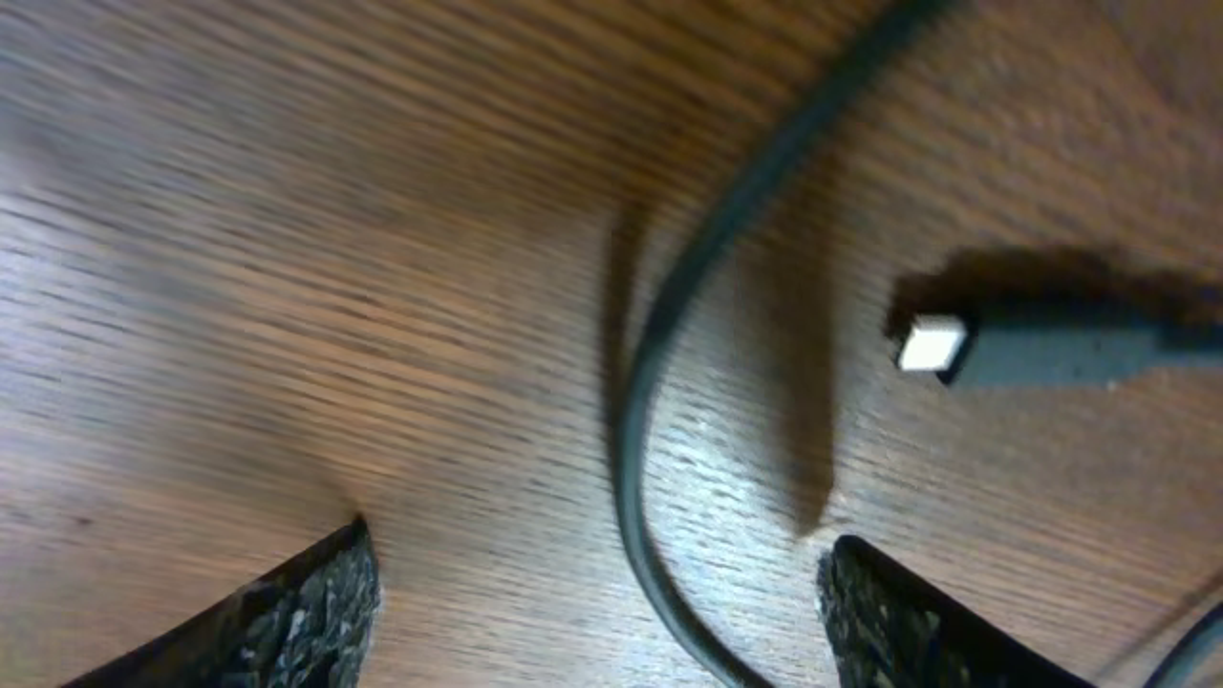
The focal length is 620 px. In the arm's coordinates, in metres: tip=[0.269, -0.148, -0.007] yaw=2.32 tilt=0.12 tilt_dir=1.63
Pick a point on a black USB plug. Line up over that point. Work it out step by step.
Black USB plug: pixel (1029, 343)
Going straight down, the gripper lands at: (604, 533)
Gap right in the picture ≈ 0.053 m
Gap up in the picture ≈ 0.038 m
Picture right, in the arm's axes = (cos(yaw), sin(yaw)) = (cos(2.32), sin(2.32)) = (-0.681, 0.732)
Picture up, in the arm's axes = (-sin(yaw), cos(yaw)) = (-0.732, -0.681)
Move = gap right * picture right + gap up * picture up = 0.053 * (-0.681, 0.732) + 0.038 * (-0.732, -0.681) = (-0.064, 0.013) m
Goal = tip + move = (0.269, -0.148) + (-0.064, 0.013) = (0.205, -0.135) m
Length of the move = sqrt((-0.064)^2 + 0.013^2) = 0.065 m
Lined up already (within 0.02 m)? 0.065 >= 0.02, so no
